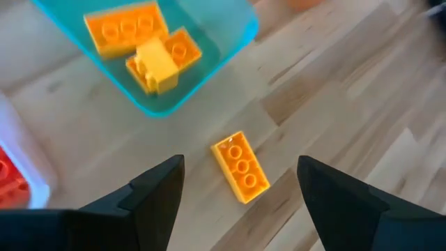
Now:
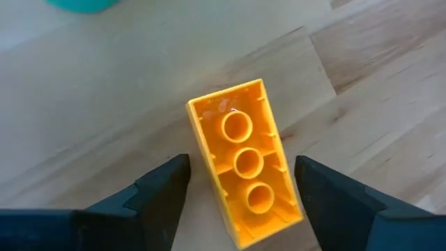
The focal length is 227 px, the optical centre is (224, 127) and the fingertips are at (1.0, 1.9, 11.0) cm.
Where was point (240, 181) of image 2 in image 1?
[240, 174]
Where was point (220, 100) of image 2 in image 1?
[226, 142]
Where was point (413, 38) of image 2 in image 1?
[312, 89]
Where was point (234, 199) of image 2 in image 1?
[239, 183]
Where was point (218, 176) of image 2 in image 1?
[232, 174]
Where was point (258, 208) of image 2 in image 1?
[250, 185]
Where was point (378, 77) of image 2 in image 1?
[298, 112]
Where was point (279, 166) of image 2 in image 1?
[256, 165]
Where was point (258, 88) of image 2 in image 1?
[240, 135]
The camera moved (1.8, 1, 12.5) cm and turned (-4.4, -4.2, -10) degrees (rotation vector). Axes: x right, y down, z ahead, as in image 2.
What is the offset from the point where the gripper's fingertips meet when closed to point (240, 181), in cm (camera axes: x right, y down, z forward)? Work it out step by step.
Same point in image 1: (240, 174)
Lens distortion: small
Without the rotation = (240, 174) rotated by (4.4, 4.2, 10) degrees = (250, 160)
Disparity in y = 160 - 181 = -21 px
Pixels from centre = 160 - 127 = 33 px
Depth = (focal length * move down - pixels from centre * move ahead) / disparity = (227 * 1 - 33 * 12.5) / (-21) = (227 - 412.5) / (-21) = -185.5 / (-21) = 8.8 cm
Right of the camera = (x - centre x) * depth / focal length = (240 - 224) * 8.8 / 227 = 0.6 cm
Down from the camera = (y - centre y) * depth / focal length = (181 - 127) * 8.8 / 227 = 2.1 cm
From the fingertips = (right, down, depth) - fingertips = (0.6, 2.1, 8.8) - (1.0, 1.9, 11.0) = (-0.4, 0.2, -2.2) cm
Would the fingertips close on that exact spot? yes
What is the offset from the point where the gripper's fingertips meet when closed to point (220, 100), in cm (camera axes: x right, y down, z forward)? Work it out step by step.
Same point in image 1: (226, 142)
Lens distortion: small
Without the rotation = (226, 142) rotated by (4.4, 4.2, 10) degrees = (241, 126)
Disparity in y = 126 - 100 = 26 px
Pixels from centre = 126 - 127 = -1 px
Depth = (focal length * move down - pixels from centre * move ahead) / disparity = (227 * 1 - (-1) * 12.5) / 26 = (227 - (-12.5)) / 26 = 239.5 / 26 = 9.2 cm
Right of the camera = (x - centre x) * depth / focal length = (220 - 224) * 9.2 / 227 = -0.2 cm
Down from the camera = (y - centre y) * depth / focal length = (100 - 127) * 9.2 / 227 = -1.1 cm
From the fingertips = (right, down, depth) - fingertips = (-0.2, -1.1, 9.2) - (1.0, 1.9, 11.0) = (-1.2, -3.0, -1.8) cm
Would the fingertips close on that exact spot? no
